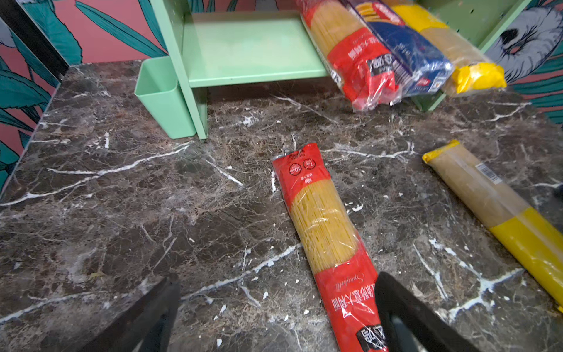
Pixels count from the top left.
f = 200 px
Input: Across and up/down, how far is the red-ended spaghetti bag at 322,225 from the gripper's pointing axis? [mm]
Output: 68 millimeters right; 101 millimeters down
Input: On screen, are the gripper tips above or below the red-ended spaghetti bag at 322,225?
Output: below
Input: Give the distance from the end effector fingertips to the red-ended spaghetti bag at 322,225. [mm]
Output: roughly 196 millimeters
